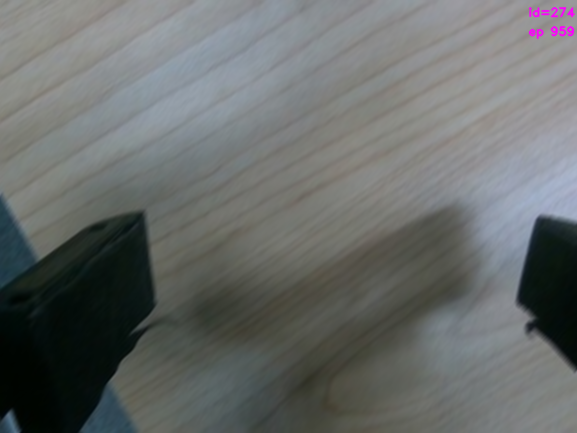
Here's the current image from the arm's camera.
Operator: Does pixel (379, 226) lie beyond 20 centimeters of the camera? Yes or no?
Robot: no
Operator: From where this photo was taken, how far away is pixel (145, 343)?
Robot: 12.7 centimeters
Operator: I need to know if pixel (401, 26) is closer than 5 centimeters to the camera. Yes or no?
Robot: no
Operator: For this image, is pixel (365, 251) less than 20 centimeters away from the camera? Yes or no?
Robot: yes
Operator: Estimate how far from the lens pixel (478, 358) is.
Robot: 11.7 centimeters
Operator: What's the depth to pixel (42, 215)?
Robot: 12.6 centimeters
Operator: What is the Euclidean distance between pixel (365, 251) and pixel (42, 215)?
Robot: 10.2 centimeters
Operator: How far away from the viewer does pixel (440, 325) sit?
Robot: 11.8 centimeters
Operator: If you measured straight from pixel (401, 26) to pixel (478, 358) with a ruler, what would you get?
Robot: 10.2 centimeters
